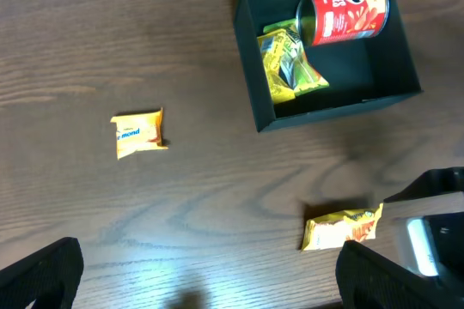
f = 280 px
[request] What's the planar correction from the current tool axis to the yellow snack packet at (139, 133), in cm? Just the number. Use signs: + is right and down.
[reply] [-9.3, +7.0]
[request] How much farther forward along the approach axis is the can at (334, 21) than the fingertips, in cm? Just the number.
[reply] 33.7
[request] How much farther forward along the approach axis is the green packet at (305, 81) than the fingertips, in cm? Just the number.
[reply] 32.5
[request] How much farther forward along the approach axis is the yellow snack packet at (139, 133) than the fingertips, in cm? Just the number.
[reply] 28.6
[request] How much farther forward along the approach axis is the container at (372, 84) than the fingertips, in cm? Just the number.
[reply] 36.1
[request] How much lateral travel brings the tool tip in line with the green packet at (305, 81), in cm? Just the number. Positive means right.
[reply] +13.7
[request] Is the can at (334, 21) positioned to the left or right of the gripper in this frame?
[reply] right
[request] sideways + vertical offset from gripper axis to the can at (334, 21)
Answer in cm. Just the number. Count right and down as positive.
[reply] [+16.8, -7.0]
